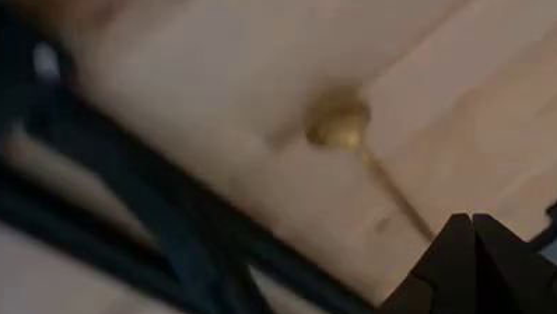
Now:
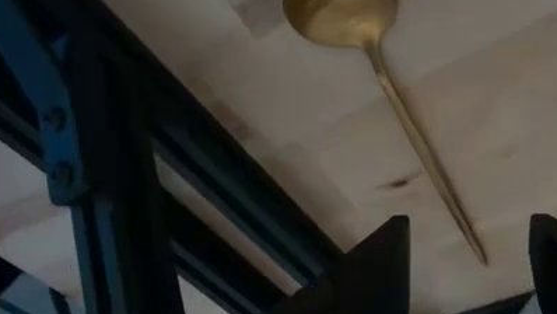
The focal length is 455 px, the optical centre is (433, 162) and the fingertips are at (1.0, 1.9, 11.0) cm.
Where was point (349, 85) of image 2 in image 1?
[344, 171]
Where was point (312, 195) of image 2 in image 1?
[321, 250]
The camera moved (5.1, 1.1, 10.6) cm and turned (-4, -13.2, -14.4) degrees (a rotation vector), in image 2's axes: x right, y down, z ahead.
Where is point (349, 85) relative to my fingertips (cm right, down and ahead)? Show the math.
In image 1: (344, 171)
Lens distortion: small
Without the rotation = (344, 171) rotated by (4, 13.2, 14.4) degrees = (453, 130)
Disparity in x = 453 - 349 = 104 px
Pixels from centre = 453 - 433 = 20 px
Depth = (focal length * move right - pixels from centre * move ahead) / disparity = (455 * 5.1 - 20 * 10.6) / 104 = (2320.5 - 212) / 104 = 2108.5 / 104 = 20.3 cm
Right of the camera = (x - centre x) * depth / focal length = (349 - 433) * 20.3 / 455 = -3.7 cm
Down from the camera = (y - centre y) * depth / focal length = (85 - 162) * 20.3 / 455 = -3.4 cm
Offset = (right, down, depth) - fingertips = (-3.7, -3.4, 20.3) - (1.0, 1.9, 11.0) = (-4.7, -5.3, 9.3) cm
Would closing now pinch that exact spot? no
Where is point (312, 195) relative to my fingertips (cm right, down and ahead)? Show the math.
In image 1: (321, 250)
Lens distortion: small
Without the rotation = (321, 250) rotated by (4, 13.2, 14.4) degrees = (414, 199)
Disparity in x = 414 - 312 = 102 px
Pixels from centre = 414 - 433 = -19 px
Depth = (focal length * move right - pixels from centre * move ahead) / disparity = (455 * 5.1 - (-19) * 10.6) / 102 = (2320.5 - (-201.4)) / 102 = 2521.9 / 102 = 24.7 cm
Right of the camera = (x - centre x) * depth / focal length = (312 - 433) * 24.7 / 455 = -6.6 cm
Down from the camera = (y - centre y) * depth / focal length = (195 - 162) * 24.7 / 455 = 1.8 cm
Offset = (right, down, depth) - fingertips = (-6.6, 1.8, 24.7) - (1.0, 1.9, 11.0) = (-7.6, -0.1, 13.7) cm
Would closing now pinch that exact spot? no
